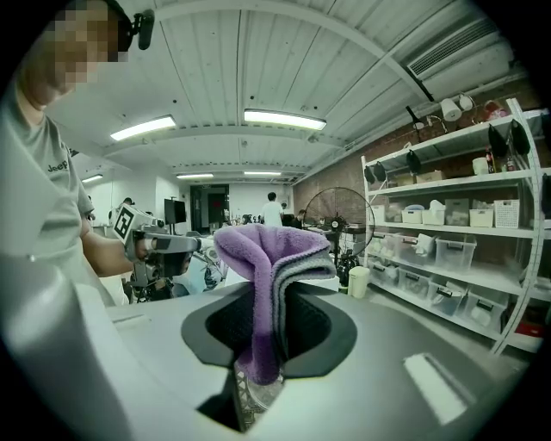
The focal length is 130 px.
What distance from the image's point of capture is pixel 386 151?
1664mm

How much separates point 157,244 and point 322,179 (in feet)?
13.115

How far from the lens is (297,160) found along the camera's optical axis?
3855 mm

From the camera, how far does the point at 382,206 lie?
4.526ft

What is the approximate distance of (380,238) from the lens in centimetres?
133.9

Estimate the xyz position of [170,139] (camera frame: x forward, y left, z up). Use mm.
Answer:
(1832, 1940, 1474)

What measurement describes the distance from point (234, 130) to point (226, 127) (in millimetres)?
156

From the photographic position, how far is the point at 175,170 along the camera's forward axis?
3.506 m

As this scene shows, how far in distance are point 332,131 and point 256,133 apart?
1.553m

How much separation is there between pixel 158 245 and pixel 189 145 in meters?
3.390

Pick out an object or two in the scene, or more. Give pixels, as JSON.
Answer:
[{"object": "folded purple cloth", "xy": [269, 257]}]

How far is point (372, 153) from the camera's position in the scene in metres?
1.953

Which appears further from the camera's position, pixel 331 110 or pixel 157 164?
pixel 157 164

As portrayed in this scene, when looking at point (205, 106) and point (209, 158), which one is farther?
point (209, 158)

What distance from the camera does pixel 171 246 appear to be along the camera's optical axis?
7.08 inches

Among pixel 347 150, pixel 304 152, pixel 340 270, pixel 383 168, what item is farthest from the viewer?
pixel 304 152

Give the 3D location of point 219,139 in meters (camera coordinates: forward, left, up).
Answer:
(2.435, 1.189, 1.693)

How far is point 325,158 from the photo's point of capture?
11.091 ft
